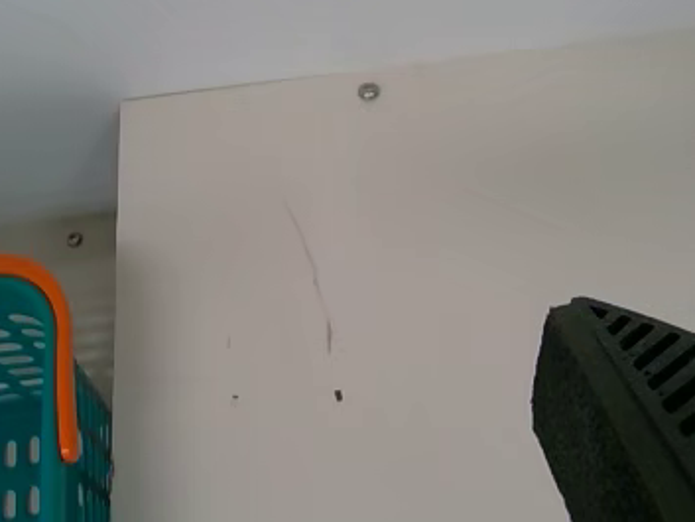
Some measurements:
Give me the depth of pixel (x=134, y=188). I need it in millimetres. 494 millimetres
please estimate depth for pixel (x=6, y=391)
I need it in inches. 21.6 inches
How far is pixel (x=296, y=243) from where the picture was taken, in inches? 18.6 inches
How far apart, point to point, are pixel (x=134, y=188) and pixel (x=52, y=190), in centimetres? 14.8 centimetres
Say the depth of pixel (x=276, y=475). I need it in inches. 16.3 inches
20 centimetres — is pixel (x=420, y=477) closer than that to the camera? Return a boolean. false
